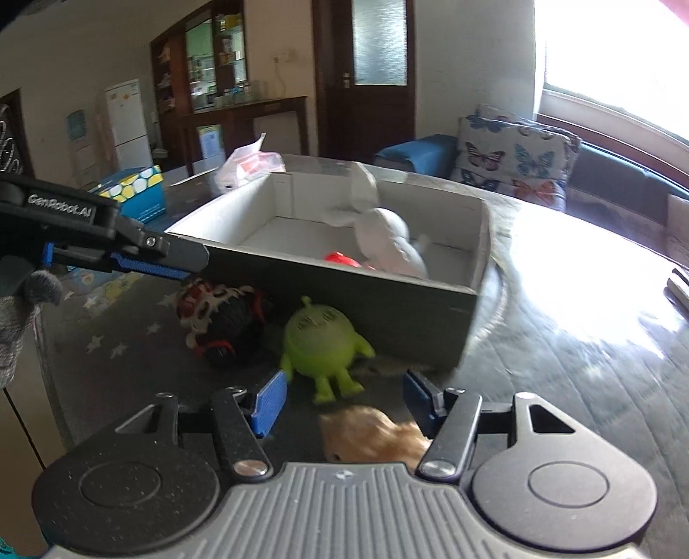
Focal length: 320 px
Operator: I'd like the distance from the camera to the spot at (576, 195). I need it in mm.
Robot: Its depth is about 1330 mm.
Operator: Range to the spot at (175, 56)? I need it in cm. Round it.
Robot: About 296 cm.
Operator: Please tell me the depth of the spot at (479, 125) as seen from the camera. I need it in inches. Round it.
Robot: The spot at (479, 125) sits about 54 in away.
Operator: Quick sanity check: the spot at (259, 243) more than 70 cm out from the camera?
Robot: No.
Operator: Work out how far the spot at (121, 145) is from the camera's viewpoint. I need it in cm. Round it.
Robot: Somewhere near 306 cm.
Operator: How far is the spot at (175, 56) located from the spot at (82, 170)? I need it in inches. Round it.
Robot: My estimate is 78 in.
